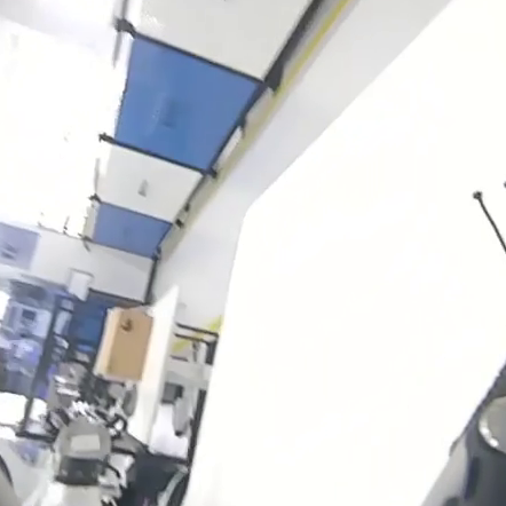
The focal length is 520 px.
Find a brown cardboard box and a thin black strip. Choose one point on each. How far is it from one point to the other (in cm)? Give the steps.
Brown cardboard box: at (125, 335), depth ≈ 202.5 cm
Thin black strip: at (476, 192), depth ≈ 39.0 cm
Offset in the image plane ≈ 65.4 cm
Depth offset = 202.5 - 39.0 = 163.5 cm
Distance = √(offset in the image plane² + depth offset²) = √(65.4² + 163.5²) = 176.1 cm
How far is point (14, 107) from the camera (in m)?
6.56
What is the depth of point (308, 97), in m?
2.56
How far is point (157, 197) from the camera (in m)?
4.46
